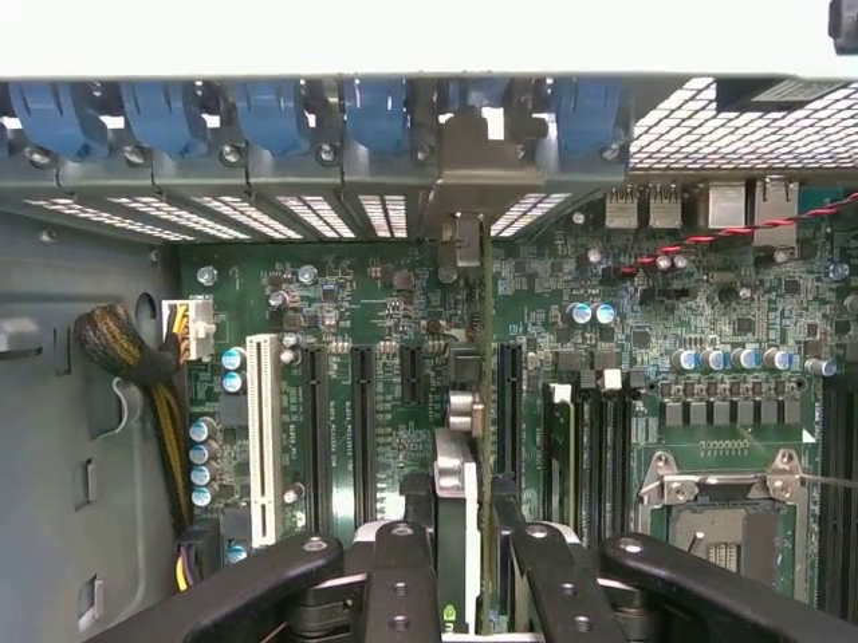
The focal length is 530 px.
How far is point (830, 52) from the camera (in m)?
0.074
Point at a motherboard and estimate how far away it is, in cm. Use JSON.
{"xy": [653, 409], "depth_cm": 22.7}
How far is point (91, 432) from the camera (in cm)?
16.7
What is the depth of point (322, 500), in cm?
22.2
